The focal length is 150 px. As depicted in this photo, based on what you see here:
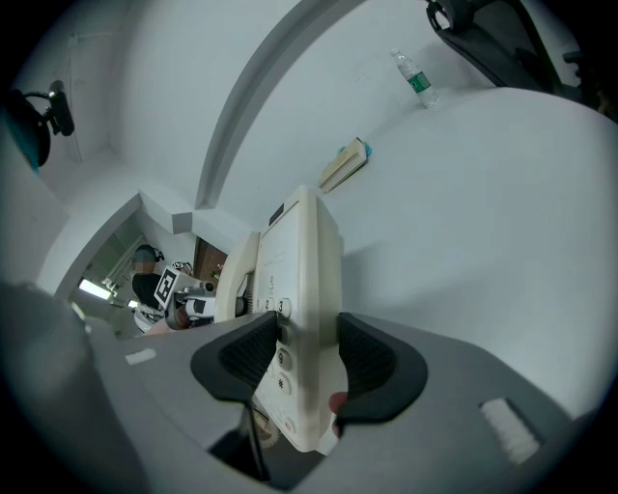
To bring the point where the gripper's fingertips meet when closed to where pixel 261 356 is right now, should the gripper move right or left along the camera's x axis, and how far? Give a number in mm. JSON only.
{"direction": "left", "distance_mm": 23}

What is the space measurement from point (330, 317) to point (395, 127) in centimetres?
67.1

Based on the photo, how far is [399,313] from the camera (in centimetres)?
14.5

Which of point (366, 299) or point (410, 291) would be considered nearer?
point (410, 291)

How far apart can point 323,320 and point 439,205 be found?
222 millimetres

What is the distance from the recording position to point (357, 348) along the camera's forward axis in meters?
0.07

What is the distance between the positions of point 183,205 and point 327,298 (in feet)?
5.45

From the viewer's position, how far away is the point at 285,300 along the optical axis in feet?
0.32

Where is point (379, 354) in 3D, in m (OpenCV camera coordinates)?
(0.032, 0.050, 0.053)

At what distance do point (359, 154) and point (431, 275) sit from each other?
0.43m

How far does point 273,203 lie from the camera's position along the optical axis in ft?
3.73

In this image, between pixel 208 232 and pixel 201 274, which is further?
pixel 201 274

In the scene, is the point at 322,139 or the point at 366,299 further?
the point at 322,139

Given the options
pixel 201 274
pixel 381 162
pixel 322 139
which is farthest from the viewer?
pixel 201 274

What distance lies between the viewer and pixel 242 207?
125.0cm

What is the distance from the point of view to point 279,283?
105 mm

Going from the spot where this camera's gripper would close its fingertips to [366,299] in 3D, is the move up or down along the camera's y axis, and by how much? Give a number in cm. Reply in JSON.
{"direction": "down", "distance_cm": 2.4}

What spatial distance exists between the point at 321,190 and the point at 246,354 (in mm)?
691

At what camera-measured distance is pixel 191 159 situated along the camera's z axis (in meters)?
0.83

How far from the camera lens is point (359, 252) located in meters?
0.26

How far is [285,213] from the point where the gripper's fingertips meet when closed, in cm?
8.1

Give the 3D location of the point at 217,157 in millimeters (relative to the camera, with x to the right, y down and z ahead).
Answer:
(-711, -672, 919)

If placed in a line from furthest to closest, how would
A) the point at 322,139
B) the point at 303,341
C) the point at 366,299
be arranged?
the point at 322,139, the point at 366,299, the point at 303,341

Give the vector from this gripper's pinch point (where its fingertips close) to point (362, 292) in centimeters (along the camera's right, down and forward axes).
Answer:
(8.5, 1.8, 9.7)

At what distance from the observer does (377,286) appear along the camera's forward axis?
191 mm

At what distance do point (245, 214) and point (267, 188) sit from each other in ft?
1.34

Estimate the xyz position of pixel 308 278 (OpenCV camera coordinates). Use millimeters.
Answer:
(-1, 22, 93)
